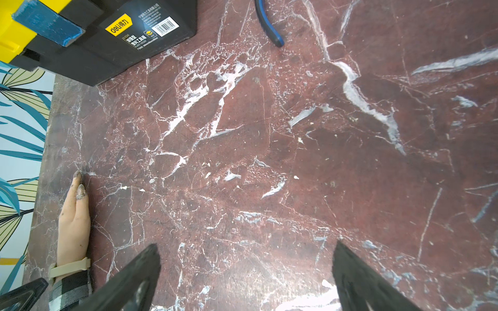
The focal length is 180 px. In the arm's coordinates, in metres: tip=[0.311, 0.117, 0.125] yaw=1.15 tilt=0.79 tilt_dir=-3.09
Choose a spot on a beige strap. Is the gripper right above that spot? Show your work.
Beige strap: pixel (78, 266)
Spot straight below the gripper: (289, 223)
Offset right in the picture ≈ -0.377 m
Offset up in the picture ≈ -0.091 m
Picture right, in the arm's axes = (cos(yaw), sin(yaw)) = (cos(1.15), sin(1.15)) = (0.408, 0.913)
Picture up, in the arm's axes = (-sin(yaw), cos(yaw)) = (-0.913, 0.408)
Move = offset right × picture right + offset up × picture up = -0.377 × (0.408, 0.913) + (-0.091) × (-0.913, 0.408) = (-0.071, -0.381) m
New position = tip + move = (0.311, 0.117) + (-0.071, -0.381) = (0.240, -0.264) m
Distance to move = √((-0.071)² + (-0.381)²) = 0.388 m
Lined up (within 0.02 m)? 0.388 ≥ 0.02, so no
